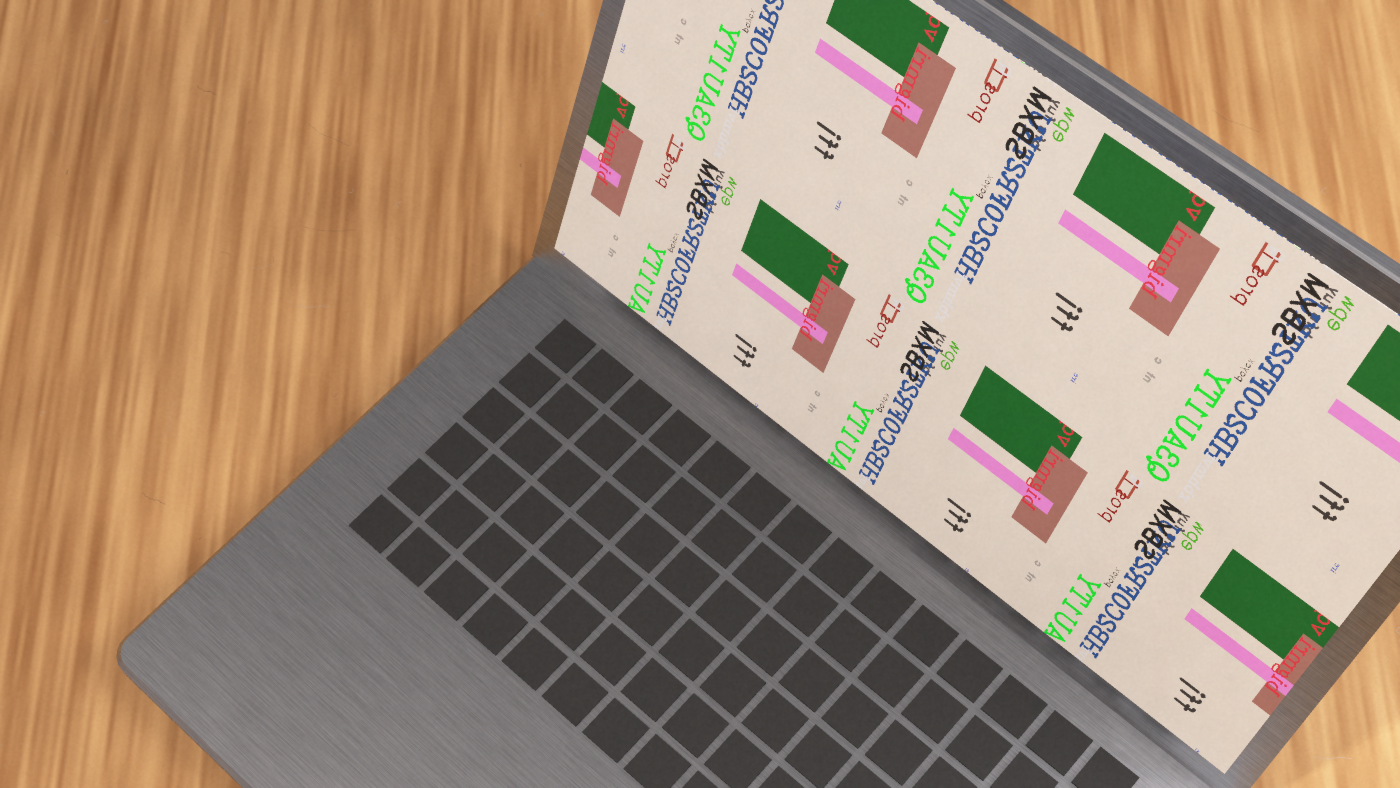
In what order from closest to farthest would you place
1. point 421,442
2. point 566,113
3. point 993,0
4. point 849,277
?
point 993,0 < point 849,277 < point 421,442 < point 566,113

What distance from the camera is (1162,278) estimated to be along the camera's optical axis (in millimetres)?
584

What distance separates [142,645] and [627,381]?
194 mm

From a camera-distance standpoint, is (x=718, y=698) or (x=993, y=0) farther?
(x=718, y=698)

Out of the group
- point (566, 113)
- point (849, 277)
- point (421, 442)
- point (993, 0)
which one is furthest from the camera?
point (566, 113)

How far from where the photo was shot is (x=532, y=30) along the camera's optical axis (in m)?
0.817

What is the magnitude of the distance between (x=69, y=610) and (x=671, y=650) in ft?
0.708

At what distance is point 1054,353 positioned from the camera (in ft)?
2.036

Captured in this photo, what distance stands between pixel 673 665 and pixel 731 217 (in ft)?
0.507

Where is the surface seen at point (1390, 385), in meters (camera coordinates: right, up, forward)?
(0.192, 0.002, 0.552)

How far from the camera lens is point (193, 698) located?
67.8cm

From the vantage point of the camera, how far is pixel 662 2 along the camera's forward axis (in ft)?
2.165

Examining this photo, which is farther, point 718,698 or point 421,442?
point 421,442

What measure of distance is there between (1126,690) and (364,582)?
0.263 m

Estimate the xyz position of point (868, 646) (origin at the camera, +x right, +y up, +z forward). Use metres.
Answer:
(0.058, -0.086, 0.681)

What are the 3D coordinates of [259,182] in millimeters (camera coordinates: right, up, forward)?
(-174, 84, 787)

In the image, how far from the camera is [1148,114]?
565mm

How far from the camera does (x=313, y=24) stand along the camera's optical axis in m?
0.821

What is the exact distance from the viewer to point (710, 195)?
684 millimetres

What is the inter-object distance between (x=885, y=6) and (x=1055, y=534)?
18.1 cm

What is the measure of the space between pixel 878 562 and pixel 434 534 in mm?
157

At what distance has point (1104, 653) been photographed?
660 mm

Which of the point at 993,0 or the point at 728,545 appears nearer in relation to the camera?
the point at 993,0
